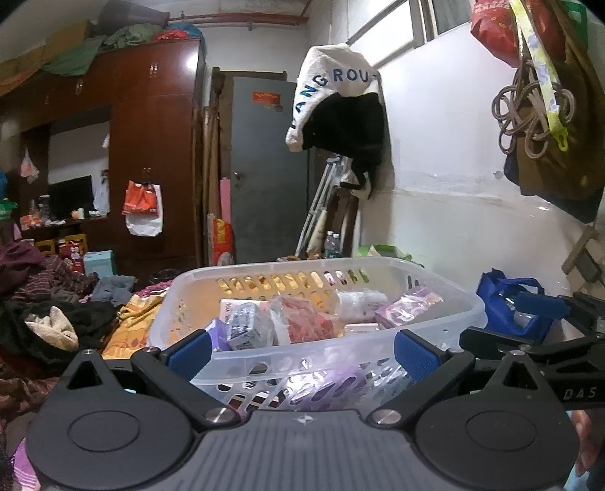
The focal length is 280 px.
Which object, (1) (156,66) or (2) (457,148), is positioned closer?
(2) (457,148)

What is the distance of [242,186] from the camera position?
2544mm

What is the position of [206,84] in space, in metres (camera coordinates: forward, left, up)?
(2.298, 0.973, 1.869)

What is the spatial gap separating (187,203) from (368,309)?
86.47 inches

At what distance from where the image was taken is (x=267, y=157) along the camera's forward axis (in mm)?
2528

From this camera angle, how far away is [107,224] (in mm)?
2027

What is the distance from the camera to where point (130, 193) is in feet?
6.445

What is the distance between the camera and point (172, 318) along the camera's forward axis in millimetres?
222

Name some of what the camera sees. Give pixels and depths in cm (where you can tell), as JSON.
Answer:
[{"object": "grey-white pack", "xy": [248, 325], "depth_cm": 23.8}, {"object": "red packet", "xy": [308, 321], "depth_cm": 26.8}, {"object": "clear plastic slotted basket", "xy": [445, 298]}, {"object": "purple pack", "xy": [408, 305], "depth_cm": 27.8}]

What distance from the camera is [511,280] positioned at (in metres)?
0.641

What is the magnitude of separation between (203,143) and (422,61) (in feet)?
6.808

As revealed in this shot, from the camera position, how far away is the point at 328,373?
188 mm

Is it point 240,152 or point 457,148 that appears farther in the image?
point 240,152

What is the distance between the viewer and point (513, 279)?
635mm

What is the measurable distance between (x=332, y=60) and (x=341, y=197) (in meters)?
0.875

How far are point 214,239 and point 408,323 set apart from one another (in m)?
2.400

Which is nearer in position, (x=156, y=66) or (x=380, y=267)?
(x=380, y=267)

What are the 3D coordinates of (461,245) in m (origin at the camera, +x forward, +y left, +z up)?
(0.870, -0.554, 0.078)
